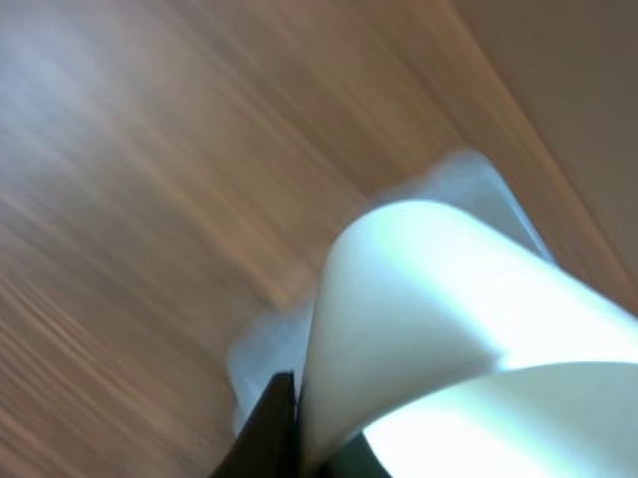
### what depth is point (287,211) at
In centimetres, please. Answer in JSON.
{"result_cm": 41.2}

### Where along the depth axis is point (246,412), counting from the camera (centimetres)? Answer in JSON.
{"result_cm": 39.8}

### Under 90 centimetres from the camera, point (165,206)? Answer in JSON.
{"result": true}

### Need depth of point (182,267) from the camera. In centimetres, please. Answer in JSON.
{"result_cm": 37.3}

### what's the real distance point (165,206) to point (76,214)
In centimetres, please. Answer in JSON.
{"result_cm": 6.9}

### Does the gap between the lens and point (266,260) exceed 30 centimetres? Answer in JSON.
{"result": true}

